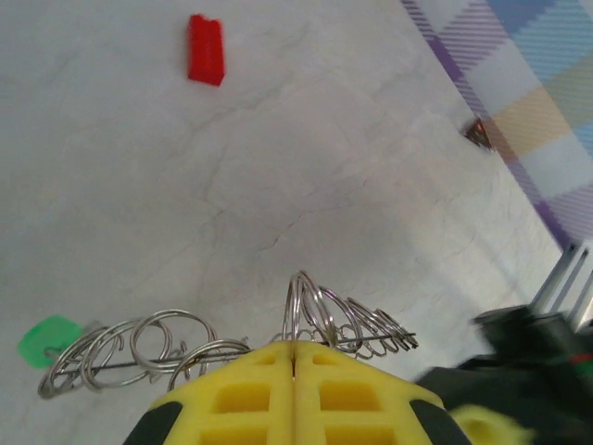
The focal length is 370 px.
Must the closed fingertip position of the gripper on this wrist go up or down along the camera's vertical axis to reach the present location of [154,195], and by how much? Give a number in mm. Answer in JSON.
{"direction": "up", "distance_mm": 58}

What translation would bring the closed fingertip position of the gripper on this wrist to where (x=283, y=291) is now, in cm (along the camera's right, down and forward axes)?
(-0.8, 2.2, 21.7)

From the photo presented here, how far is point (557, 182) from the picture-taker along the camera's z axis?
601 mm

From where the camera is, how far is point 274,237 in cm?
32.5

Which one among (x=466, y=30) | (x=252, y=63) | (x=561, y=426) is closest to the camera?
(x=561, y=426)

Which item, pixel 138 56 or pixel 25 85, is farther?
pixel 138 56

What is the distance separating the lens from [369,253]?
0.372m

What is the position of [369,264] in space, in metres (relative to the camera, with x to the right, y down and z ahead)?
(0.078, 0.041, 0.367)

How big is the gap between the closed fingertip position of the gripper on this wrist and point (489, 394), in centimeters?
8.3

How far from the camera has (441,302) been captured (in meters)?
0.397

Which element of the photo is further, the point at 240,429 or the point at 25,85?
the point at 25,85

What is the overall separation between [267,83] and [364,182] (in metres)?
0.149

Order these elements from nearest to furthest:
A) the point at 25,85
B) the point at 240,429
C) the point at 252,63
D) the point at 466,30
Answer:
the point at 240,429
the point at 25,85
the point at 252,63
the point at 466,30

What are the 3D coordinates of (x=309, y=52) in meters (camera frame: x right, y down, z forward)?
(0.023, -0.208, 0.439)

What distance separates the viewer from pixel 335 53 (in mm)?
463

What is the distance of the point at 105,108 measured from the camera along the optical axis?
29.0cm

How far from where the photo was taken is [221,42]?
1.137 ft

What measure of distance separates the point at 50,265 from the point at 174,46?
0.752 feet

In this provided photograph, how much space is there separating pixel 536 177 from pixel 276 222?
53.0 cm

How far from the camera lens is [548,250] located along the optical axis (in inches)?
21.55

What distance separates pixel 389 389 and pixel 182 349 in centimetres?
22.0

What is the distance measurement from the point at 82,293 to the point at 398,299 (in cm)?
28.1

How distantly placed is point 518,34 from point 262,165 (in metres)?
0.504

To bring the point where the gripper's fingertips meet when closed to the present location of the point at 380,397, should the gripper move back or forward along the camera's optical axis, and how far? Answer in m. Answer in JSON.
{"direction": "back", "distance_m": 0.027}

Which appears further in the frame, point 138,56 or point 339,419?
point 138,56

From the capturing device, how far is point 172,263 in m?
0.274

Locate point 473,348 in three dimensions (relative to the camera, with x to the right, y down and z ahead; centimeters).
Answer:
(20.1, 13.7, 39.6)
